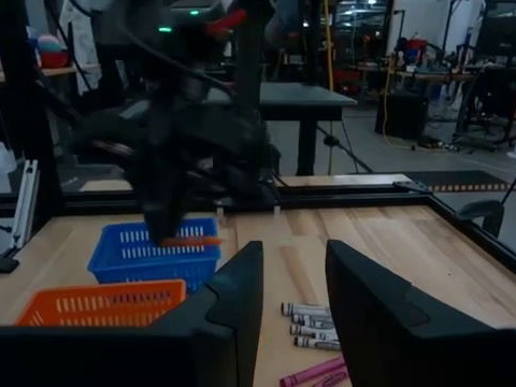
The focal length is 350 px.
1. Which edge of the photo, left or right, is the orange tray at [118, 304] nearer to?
left
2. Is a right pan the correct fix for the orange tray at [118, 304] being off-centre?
no
